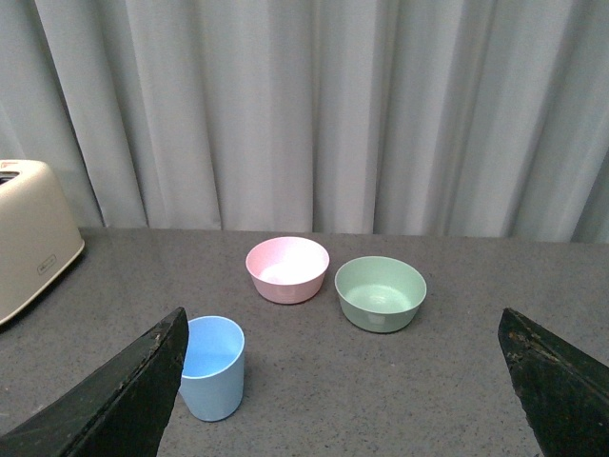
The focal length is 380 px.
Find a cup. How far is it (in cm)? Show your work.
Pixel: (221, 332)
Edges: (206, 421), (221, 317)
Size in the image = √((221 − 206)² + (421 − 317)²) = 105 px
Actual size ≈ 10.2 cm
Depth = focal length × actual size ÷ size in the image = 380 × 10.2 ÷ 105 = 36.9 cm
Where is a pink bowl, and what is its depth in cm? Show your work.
Pixel: (286, 266)
Edges: (247, 269), (325, 269)
Size in the image = 325 − 247 = 78 px
Actual size ≈ 11.4 cm
Depth = focal length × actual size ÷ size in the image = 380 × 11.4 ÷ 78 = 55.5 cm
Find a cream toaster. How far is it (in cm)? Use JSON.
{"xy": [41, 242], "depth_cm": 54.1}
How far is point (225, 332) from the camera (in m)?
0.397
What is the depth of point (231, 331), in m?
0.390
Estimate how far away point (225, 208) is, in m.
0.709
